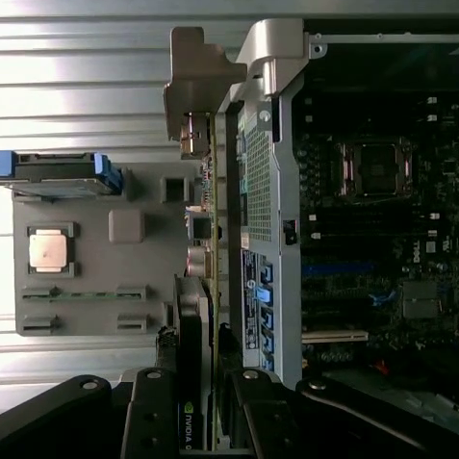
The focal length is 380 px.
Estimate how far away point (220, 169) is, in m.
0.469
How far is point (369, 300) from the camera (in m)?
0.454
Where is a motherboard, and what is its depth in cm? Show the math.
Position in the image: (392, 163)
Endpoints: (389, 93), (389, 350)
Apparent size = 350 - 93 = 257 px
Real size ~ 30.9 cm
Depth = focal length * real size / apparent size = 380 * 30.9 / 257 = 45.7 cm
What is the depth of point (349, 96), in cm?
44.6
